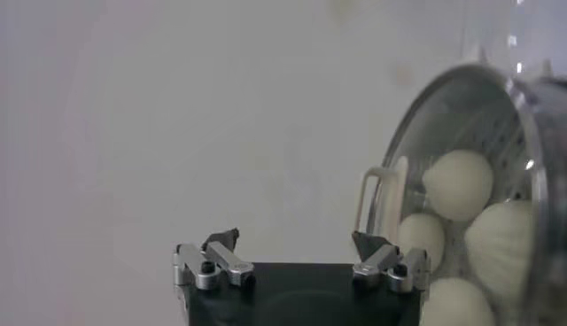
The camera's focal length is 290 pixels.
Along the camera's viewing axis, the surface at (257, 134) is 26 inches out.
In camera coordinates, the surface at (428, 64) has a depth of 27 inches.
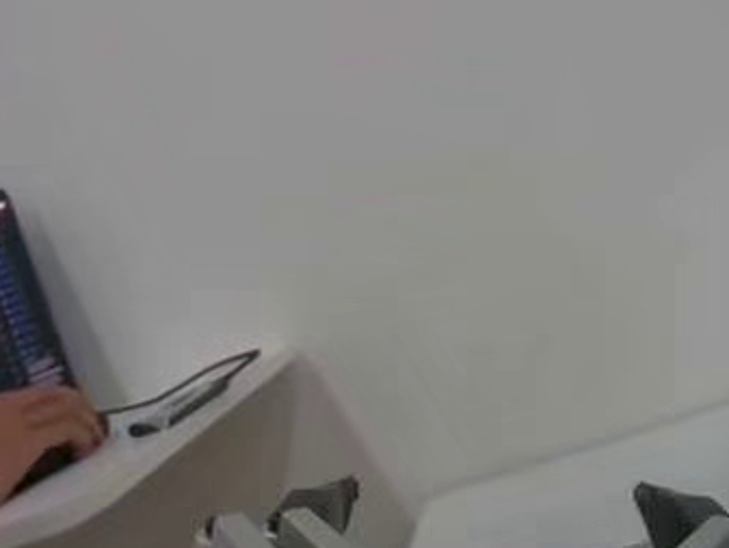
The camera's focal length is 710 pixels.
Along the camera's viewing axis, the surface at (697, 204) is 24 inches out.
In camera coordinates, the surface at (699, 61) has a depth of 24 inches.
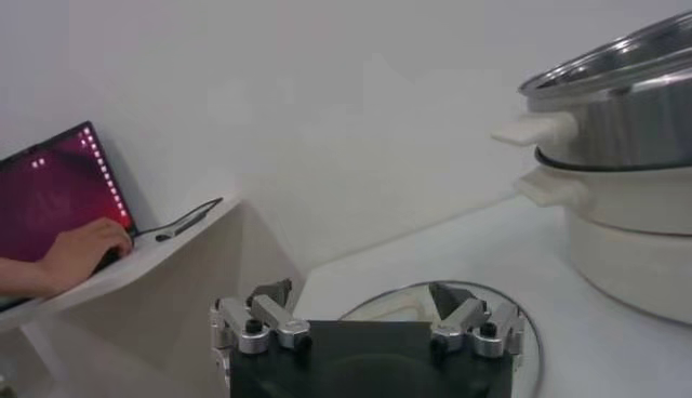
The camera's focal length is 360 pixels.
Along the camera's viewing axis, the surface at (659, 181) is 10 inches out.
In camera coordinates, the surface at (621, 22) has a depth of 23 inches.
